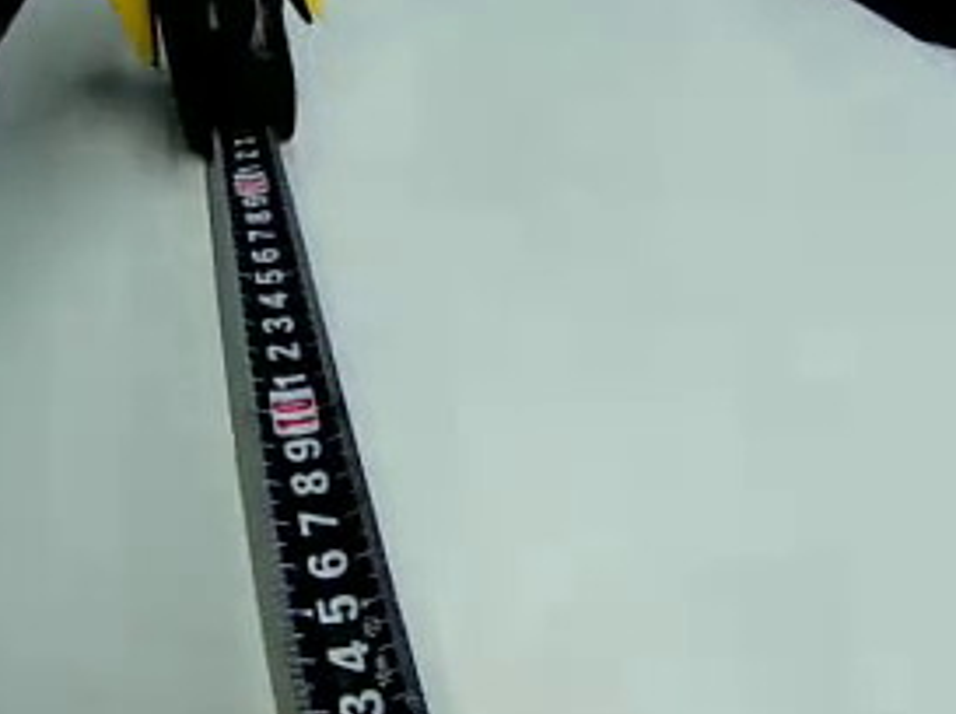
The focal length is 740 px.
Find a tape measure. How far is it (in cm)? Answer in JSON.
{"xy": [341, 663], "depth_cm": 13.2}
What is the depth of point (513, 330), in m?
0.20
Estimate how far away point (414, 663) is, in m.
0.14
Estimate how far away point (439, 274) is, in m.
0.21
